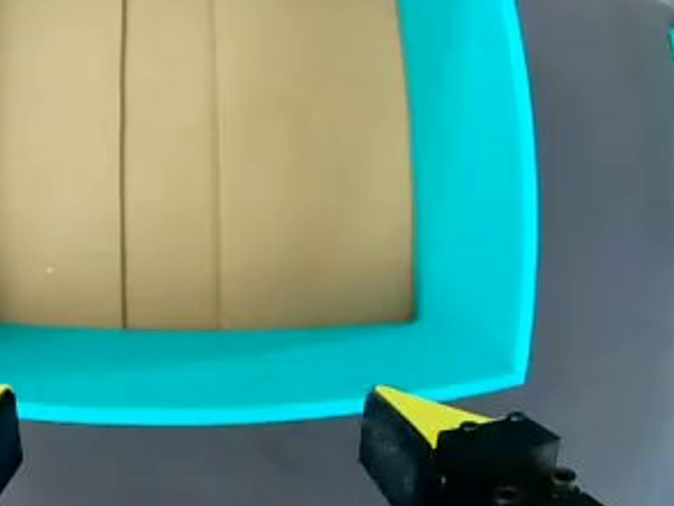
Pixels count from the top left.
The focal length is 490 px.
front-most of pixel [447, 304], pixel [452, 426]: pixel [452, 426]
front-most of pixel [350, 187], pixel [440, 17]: pixel [440, 17]
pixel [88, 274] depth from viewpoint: 30cm
